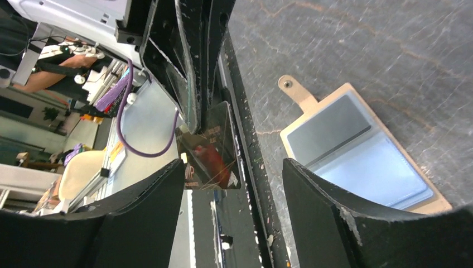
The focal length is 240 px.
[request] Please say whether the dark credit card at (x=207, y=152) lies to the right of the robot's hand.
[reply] No.
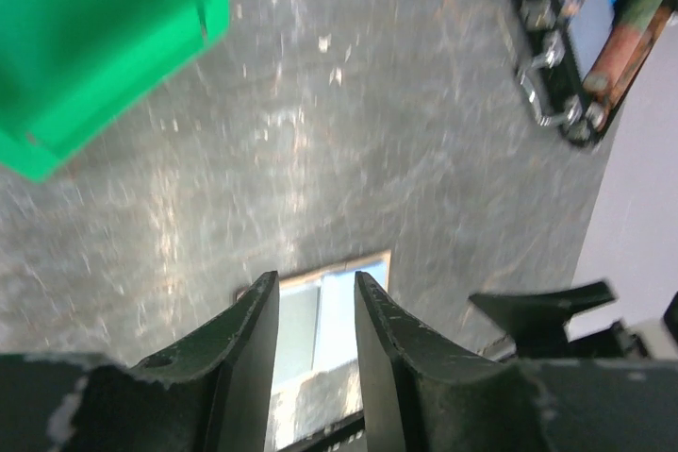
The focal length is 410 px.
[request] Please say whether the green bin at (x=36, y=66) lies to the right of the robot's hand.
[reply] No.
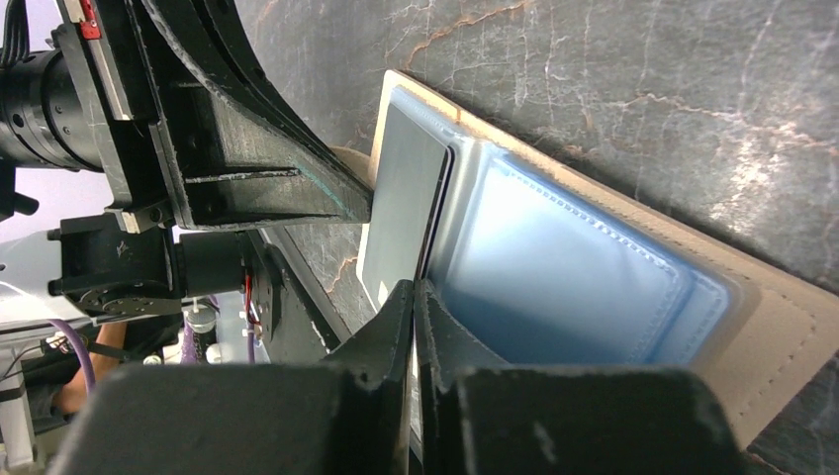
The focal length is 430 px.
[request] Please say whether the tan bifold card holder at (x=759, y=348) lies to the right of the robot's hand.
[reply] Yes.
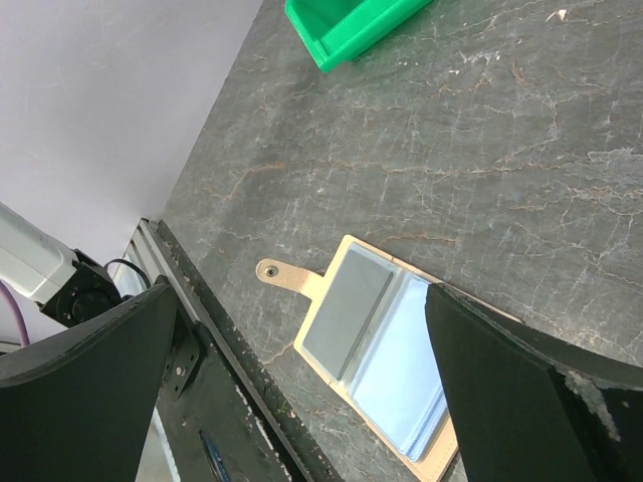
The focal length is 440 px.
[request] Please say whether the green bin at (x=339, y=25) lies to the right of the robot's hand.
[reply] Yes.
